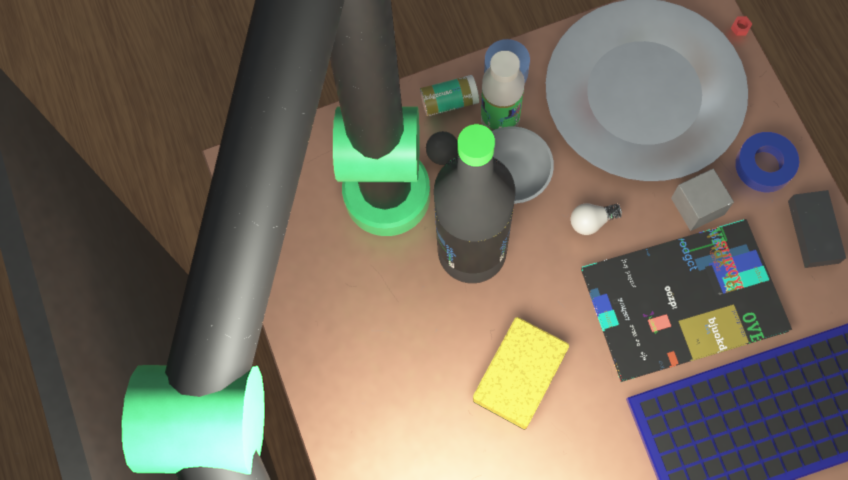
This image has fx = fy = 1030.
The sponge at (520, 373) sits 1.061 m from the camera.
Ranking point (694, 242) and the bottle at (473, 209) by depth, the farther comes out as point (694, 242).
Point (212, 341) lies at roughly 0.675 m from the camera.
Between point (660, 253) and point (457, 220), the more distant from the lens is point (660, 253).
